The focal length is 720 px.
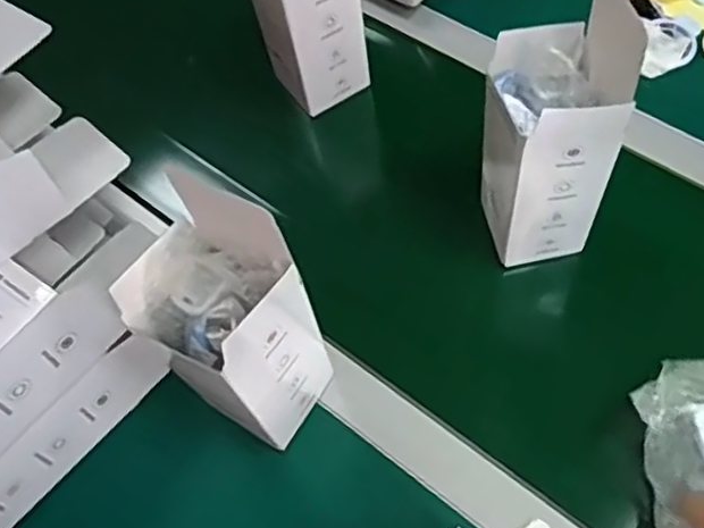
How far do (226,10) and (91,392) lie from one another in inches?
36.21

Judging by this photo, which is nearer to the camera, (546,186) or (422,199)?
(546,186)

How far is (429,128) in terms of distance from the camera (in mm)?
847

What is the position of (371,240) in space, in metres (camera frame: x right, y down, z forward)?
(0.026, -0.032, 0.925)

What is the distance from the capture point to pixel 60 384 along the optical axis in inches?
20.40

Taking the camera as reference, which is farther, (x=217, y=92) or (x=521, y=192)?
(x=217, y=92)

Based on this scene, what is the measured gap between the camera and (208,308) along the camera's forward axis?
1.449 ft

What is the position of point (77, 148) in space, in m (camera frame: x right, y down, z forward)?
(-0.196, -0.084, 0.527)

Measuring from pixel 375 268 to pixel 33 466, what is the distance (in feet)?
1.638

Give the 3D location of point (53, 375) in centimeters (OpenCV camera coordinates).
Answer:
(-20.0, 7.4, 50.9)

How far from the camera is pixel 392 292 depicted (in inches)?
37.04

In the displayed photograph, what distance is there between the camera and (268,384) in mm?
478

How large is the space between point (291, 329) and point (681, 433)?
0.264 metres

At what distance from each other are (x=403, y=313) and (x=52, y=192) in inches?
20.76

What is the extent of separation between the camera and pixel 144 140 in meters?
1.414

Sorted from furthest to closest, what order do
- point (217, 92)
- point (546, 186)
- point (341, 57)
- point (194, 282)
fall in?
point (217, 92) → point (341, 57) → point (546, 186) → point (194, 282)

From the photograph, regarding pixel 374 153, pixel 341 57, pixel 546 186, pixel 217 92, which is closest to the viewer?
pixel 546 186

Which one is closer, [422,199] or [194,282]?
[194,282]

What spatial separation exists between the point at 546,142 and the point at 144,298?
0.271 metres

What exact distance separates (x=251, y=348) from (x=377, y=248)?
51.3 cm

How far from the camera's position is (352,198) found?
0.915 meters

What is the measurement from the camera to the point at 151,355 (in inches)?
22.54

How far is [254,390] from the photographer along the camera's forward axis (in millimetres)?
466
